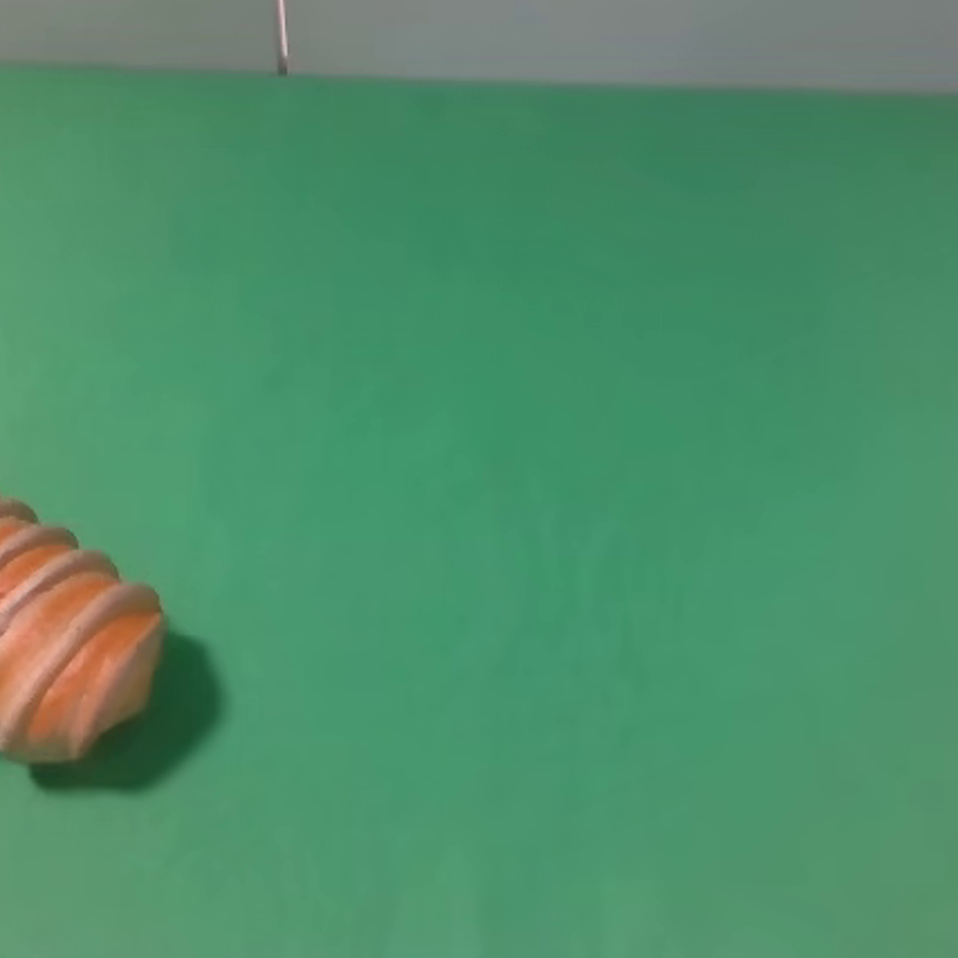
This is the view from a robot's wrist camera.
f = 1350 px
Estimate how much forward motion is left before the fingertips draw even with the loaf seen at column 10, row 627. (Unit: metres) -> Approximately 0.233 metres.
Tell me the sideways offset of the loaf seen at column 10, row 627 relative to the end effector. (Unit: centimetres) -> Approximately 11.4 centimetres to the left.
